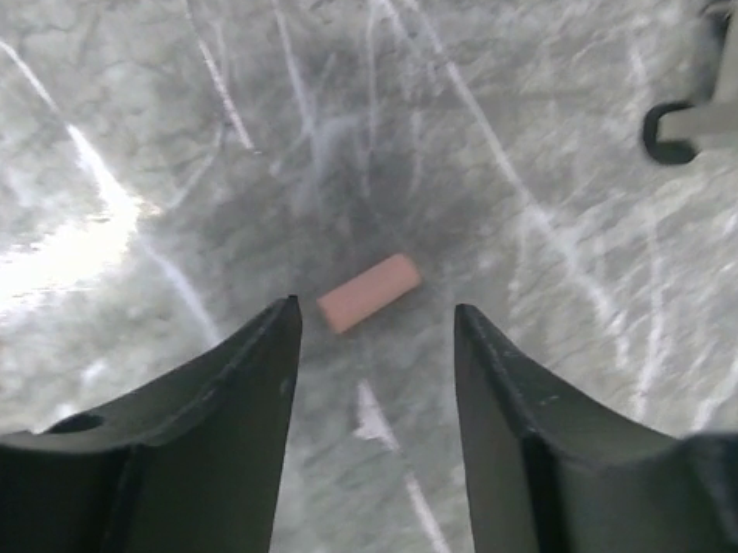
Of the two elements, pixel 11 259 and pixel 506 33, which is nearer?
pixel 11 259

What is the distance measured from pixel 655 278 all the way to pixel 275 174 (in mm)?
145

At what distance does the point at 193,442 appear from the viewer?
7.8cm

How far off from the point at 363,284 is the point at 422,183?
3.8cm

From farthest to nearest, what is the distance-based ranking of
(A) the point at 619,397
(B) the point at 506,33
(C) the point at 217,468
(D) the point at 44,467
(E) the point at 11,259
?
(A) the point at 619,397
(B) the point at 506,33
(E) the point at 11,259
(C) the point at 217,468
(D) the point at 44,467

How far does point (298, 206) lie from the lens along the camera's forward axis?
0.186 metres

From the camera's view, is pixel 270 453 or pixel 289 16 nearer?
pixel 270 453

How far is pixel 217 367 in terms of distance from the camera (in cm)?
10.1

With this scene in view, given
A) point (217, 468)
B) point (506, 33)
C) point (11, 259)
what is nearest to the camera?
point (217, 468)

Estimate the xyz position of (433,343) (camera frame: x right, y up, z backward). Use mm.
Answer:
(22, -22, -203)

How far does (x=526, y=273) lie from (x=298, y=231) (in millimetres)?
80

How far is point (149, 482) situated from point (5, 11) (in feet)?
0.493

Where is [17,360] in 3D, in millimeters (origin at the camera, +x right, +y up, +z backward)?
(-97, -23, -173)

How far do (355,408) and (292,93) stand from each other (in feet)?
0.332

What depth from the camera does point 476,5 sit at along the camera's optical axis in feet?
0.630

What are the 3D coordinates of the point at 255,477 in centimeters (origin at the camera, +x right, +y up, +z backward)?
(-2.0, -3.6, -11.1)

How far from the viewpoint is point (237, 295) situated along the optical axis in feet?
0.608

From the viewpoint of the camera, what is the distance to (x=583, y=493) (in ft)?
0.152

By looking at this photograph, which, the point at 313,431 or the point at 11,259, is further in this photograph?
the point at 313,431

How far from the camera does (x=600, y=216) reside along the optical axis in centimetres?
21.4

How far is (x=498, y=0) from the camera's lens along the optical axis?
0.194m

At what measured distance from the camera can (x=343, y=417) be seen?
0.653 ft

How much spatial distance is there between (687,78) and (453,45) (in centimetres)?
9.5
